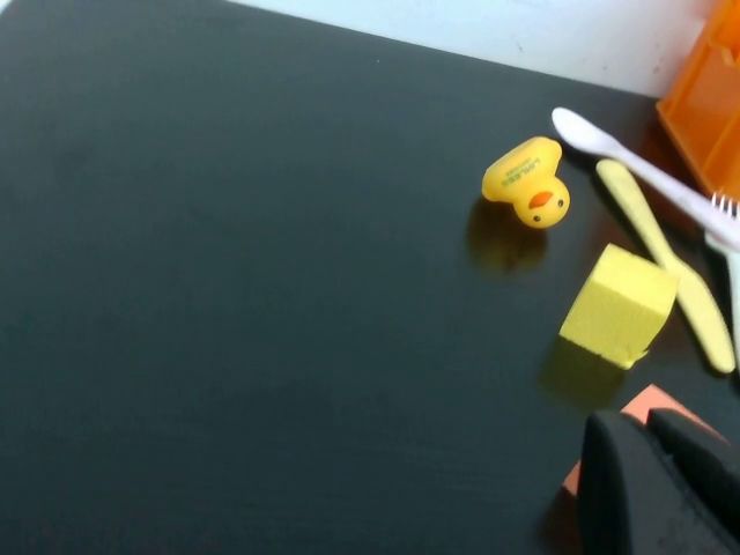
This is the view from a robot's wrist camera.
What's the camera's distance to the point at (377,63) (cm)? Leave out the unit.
52.0
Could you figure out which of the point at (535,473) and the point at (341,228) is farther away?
point at (341,228)
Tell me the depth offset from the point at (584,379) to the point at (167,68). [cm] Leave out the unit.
13.0
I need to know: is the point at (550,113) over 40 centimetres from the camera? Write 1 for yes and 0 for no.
1
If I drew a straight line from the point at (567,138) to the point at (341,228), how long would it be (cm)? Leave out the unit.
21.1
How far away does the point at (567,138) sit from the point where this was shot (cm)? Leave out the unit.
48.3
